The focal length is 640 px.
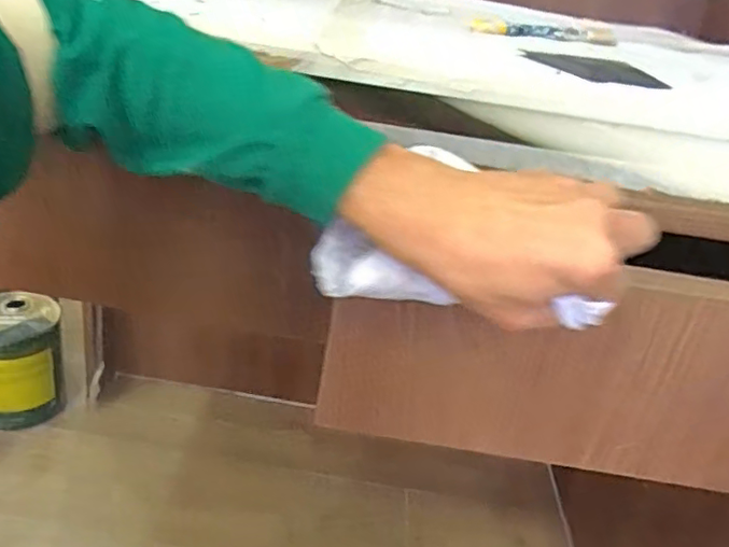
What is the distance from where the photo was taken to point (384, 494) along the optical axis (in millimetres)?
1145

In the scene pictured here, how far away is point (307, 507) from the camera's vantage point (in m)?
1.103

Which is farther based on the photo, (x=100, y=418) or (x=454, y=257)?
(x=100, y=418)

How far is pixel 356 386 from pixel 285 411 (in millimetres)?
911

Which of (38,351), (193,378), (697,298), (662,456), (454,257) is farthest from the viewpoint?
(193,378)

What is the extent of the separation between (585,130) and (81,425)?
1.051 m

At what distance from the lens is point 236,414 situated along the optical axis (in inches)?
49.57

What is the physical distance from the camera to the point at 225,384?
132.8 cm

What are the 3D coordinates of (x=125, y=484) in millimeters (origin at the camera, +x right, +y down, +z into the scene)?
(-398, 350, 1052)

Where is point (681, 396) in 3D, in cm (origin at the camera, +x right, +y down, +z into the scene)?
(20.0, 7.8, 40.6)

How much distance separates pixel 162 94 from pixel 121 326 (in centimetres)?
109.2

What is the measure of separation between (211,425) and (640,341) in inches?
38.37

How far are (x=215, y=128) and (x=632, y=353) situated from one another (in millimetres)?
282

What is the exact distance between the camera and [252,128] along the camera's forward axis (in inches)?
12.07

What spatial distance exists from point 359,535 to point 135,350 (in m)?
0.598

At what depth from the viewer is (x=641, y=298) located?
379 mm

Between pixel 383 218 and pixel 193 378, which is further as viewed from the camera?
pixel 193 378

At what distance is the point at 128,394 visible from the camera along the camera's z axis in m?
1.241

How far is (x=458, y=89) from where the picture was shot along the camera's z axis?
418 millimetres

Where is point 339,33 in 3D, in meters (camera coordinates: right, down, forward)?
(-0.025, -0.240, 0.638)

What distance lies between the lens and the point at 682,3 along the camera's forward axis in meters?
0.933

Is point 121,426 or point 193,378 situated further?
point 193,378

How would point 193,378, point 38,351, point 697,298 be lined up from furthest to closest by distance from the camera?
point 193,378 → point 38,351 → point 697,298
